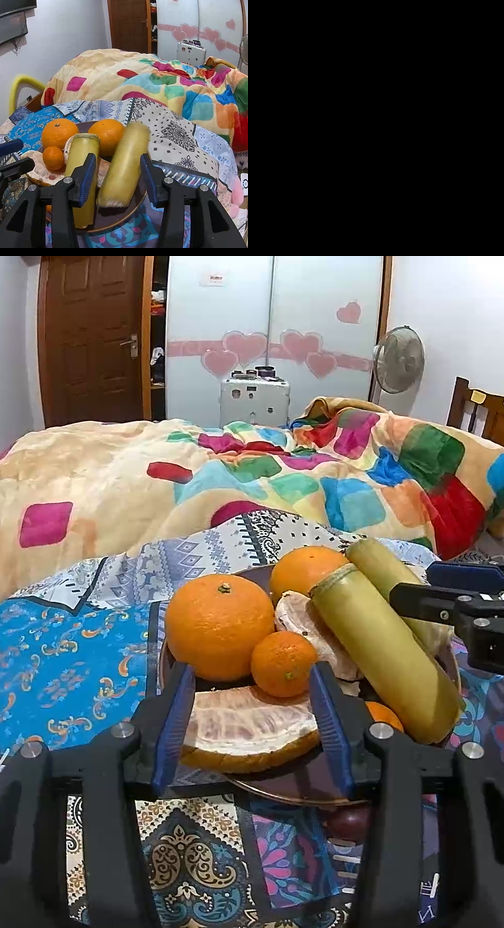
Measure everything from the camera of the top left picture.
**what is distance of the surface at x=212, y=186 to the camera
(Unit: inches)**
About 5.4 in.

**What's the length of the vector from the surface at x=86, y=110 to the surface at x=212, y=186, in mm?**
That's roughly 413 mm.

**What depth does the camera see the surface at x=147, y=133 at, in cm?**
It's roughly 16.2 cm from the lens.

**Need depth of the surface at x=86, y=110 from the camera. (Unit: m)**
The camera is 0.414 m from the surface at x=86, y=110.

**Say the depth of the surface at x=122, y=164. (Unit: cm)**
It's about 12.7 cm away.

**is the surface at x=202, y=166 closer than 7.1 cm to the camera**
no

